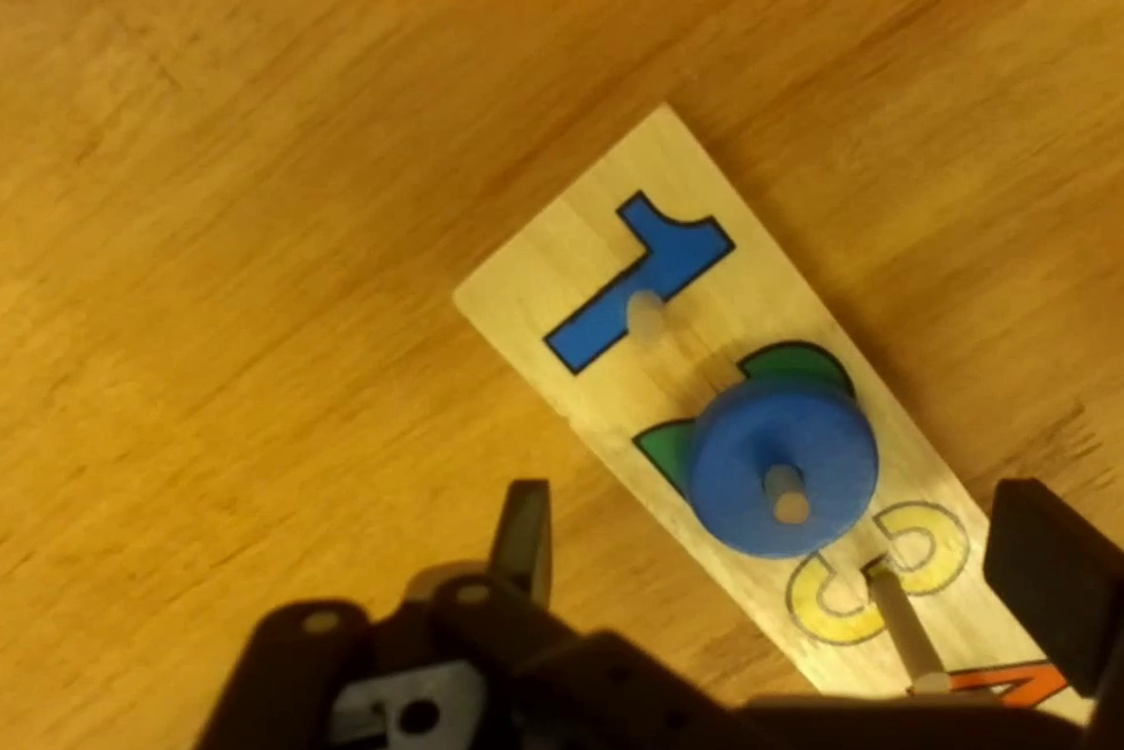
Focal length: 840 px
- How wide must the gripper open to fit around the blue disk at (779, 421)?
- Approximately 3.7 centimeters
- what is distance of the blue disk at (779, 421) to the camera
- Approximately 16.0 centimeters
